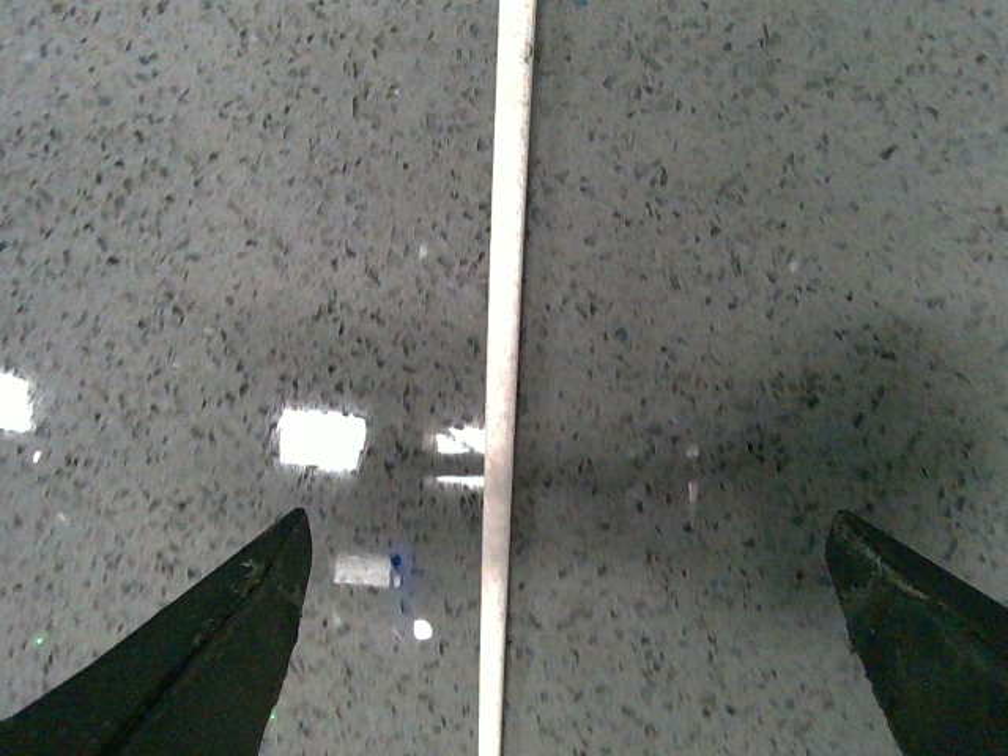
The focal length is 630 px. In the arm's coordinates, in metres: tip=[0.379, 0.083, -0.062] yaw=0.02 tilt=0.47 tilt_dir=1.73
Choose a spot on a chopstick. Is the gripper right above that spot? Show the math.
Chopstick: at (504, 363)
Going straight down, the gripper lands at: (552, 477)
Gap right in the picture ≈ -0.010 m
Gap up in the picture ≈ 0.025 m
Picture right, in the arm's axes = (cos(yaw), sin(yaw)) = (cos(0.02), sin(0.02)) = (1.000, 0.020)
Picture up, in the arm's axes = (-sin(yaw), cos(yaw)) = (-0.020, 1.000)
Move = gap right * picture right + gap up * picture up = -0.010 * (1.000, 0.020) + 0.025 * (-0.020, 1.000) = (-0.011, 0.025) m
Target = tip + move = (0.379, 0.083) + (-0.011, 0.025) = (0.368, 0.108) m
Distance to move = sqrt((-0.011)^2 + 0.025^2) = 0.027 m
Lined up (within 0.02 m)? 0.027 >= 0.02, so no
